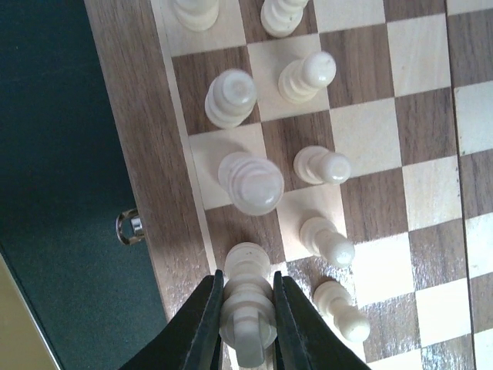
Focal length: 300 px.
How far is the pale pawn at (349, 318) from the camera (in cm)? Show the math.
True size ≈ 2.8 cm
Opposite edges: (319, 286), (367, 337)
Apparent size = √((367 − 319)² + (337 − 286)²) = 70 px
Distance from the camera = focal length × true size / apparent size = 300 × 2.8 / 70 = 12.0 cm
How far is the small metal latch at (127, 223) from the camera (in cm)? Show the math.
True size ≈ 1.5 cm
Opposite edges: (124, 211), (133, 244)
Apparent size = √((133 − 124)² + (244 − 211)²) = 34 px
Distance from the camera = focal length × true size / apparent size = 300 × 1.5 / 34 = 13.2 cm
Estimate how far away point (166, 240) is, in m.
0.12
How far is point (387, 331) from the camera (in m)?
0.14
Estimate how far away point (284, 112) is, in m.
0.12
